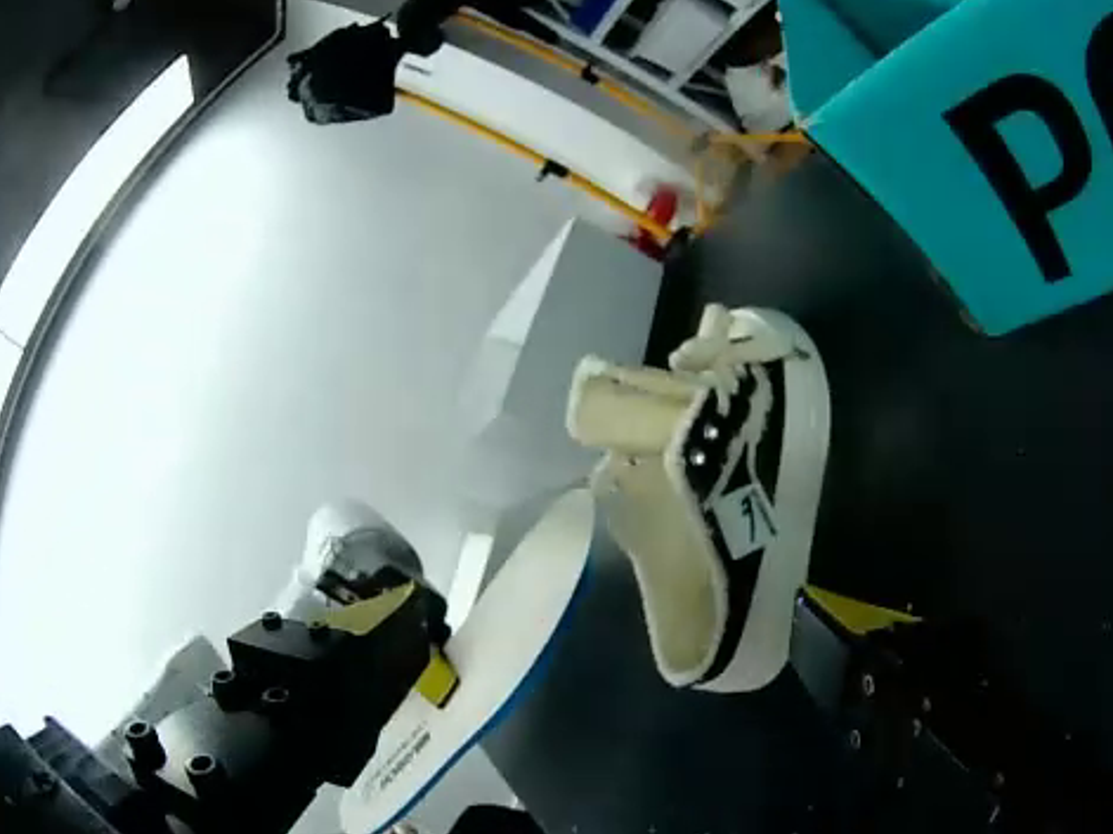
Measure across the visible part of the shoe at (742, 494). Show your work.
True size ≈ 13.2 cm
Edge pixels: (618, 541), (824, 464)
Size in the image = sqrt((824 - 618)^2 + (541 - 464)^2) = 220 px
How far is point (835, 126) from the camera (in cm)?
13.6
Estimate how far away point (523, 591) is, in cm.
24.1
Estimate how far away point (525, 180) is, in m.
2.011
